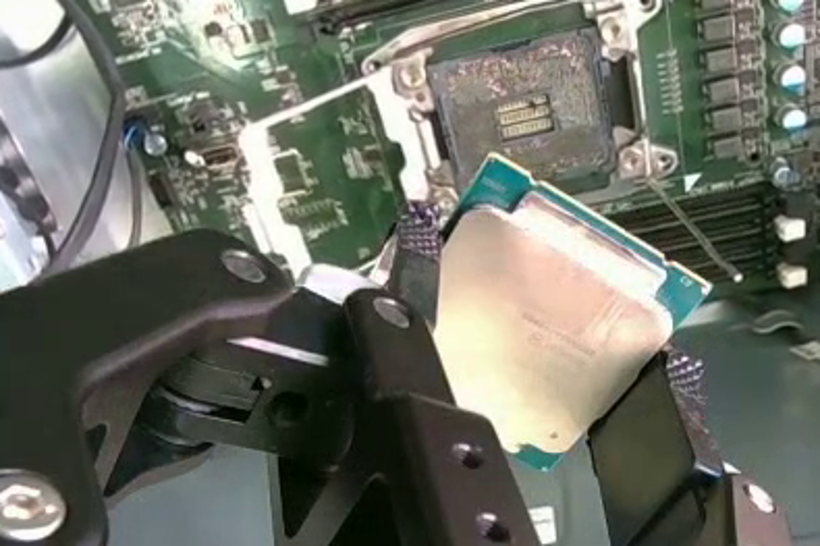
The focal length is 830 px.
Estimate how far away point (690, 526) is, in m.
0.122
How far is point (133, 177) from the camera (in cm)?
31.2
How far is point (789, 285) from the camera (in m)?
0.309
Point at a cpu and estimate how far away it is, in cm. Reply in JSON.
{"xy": [559, 333], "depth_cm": 14.3}
